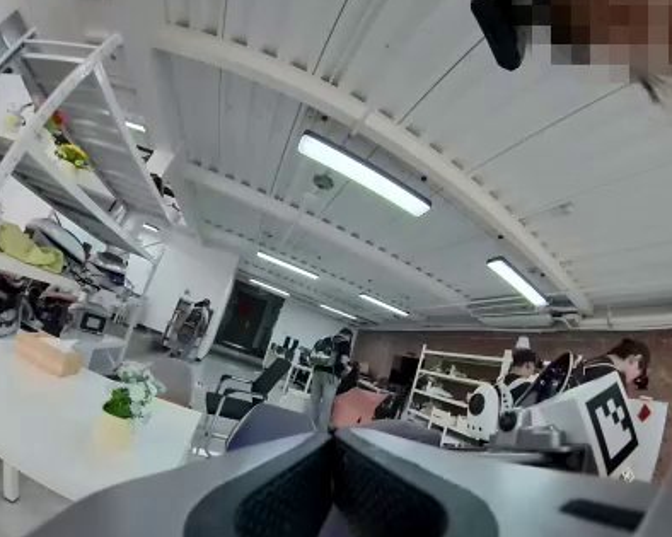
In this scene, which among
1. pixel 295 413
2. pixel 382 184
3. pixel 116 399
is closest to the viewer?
pixel 116 399

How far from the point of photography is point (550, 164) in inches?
65.82

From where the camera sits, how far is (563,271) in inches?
104.68

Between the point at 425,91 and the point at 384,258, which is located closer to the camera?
the point at 425,91

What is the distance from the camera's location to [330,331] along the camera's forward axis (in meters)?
5.841

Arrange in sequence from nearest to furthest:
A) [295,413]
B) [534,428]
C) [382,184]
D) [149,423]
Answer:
[534,428] → [149,423] → [295,413] → [382,184]

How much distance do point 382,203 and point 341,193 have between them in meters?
0.489

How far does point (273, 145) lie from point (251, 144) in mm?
274

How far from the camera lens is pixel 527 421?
0.154 m

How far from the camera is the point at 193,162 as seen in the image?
10.566 feet

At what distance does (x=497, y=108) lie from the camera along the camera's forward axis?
1506mm

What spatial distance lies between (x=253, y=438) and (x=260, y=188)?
10.424 ft

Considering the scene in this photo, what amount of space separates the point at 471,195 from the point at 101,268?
3.095 m

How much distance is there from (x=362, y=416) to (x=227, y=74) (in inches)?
158.98

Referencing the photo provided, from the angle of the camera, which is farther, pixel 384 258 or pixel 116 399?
pixel 384 258

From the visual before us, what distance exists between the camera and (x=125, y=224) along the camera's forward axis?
2266 millimetres

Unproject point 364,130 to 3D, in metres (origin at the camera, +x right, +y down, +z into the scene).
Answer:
(0.210, -1.034, 1.846)

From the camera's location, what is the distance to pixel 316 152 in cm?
198.5

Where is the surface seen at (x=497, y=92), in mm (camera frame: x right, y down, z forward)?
(1041, -1178, 1409)

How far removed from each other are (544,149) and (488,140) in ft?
1.424

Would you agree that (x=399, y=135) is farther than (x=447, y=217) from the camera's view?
No

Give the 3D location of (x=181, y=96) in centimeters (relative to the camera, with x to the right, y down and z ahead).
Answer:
(-149.1, -176.0, 214.0)

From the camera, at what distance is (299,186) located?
3.167m
